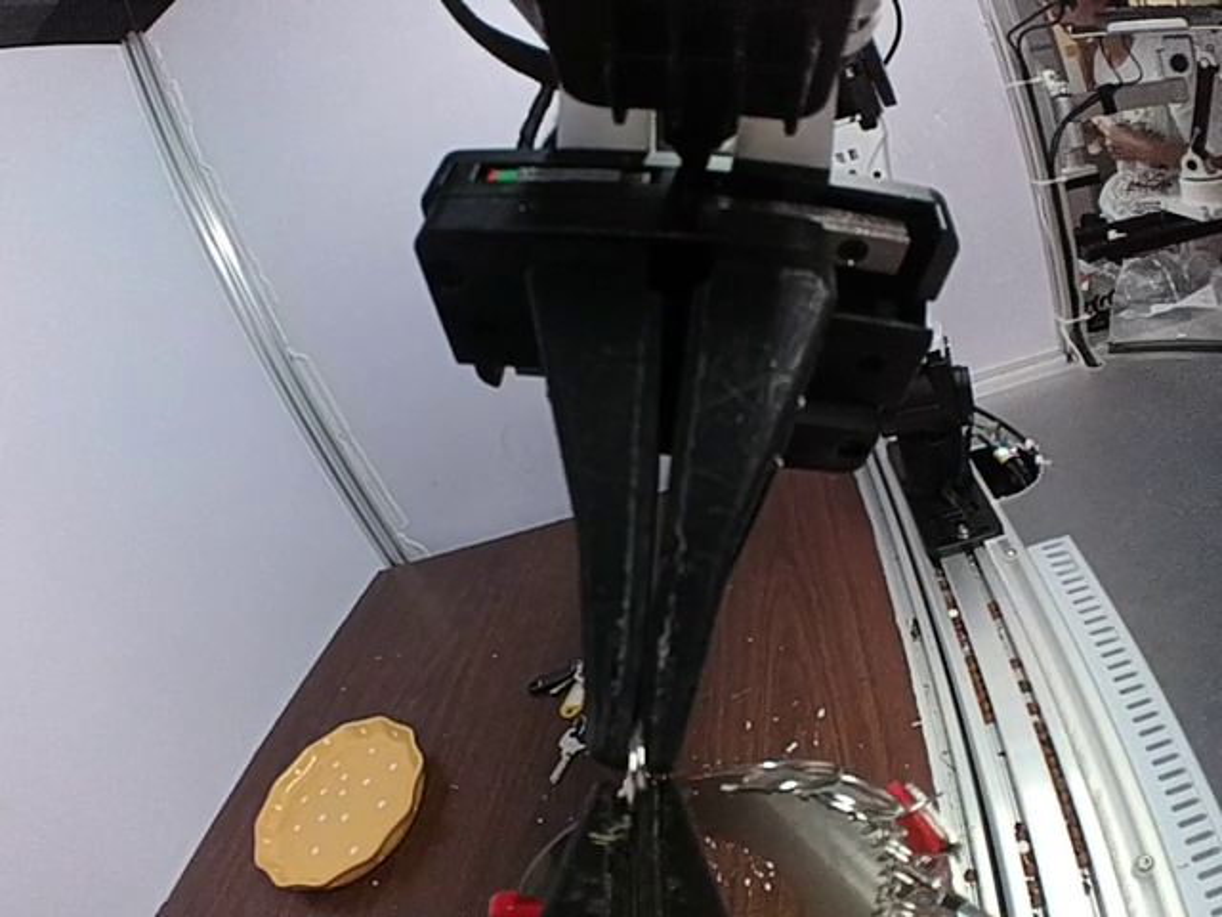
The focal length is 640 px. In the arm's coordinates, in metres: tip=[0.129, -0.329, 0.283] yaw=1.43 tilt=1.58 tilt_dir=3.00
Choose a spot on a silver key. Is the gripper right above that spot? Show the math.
Silver key: pixel (569, 744)
Spot straight below the gripper: (635, 806)
Error right in the image: about -0.169 m
Error up in the image: about 0.285 m
Image right, in the arm's axes = (cos(yaw), sin(yaw)) = (cos(1.43), sin(1.43)) = (0.140, 0.990)
Image up, in the arm's axes = (-sin(yaw), cos(yaw)) = (-0.990, 0.140)
Move = error right * image right + error up * image up = -0.169 * (0.140, 0.990) + 0.285 * (-0.990, 0.140) = (-0.306, -0.127) m
New position = tip + move = (0.129, -0.329) + (-0.306, -0.127) = (-0.177, -0.456) m
Distance to move = sqrt((-0.306)^2 + (-0.127)^2) = 0.331 m
Lined up (within 0.02 m)? 0.331 >= 0.02, so no
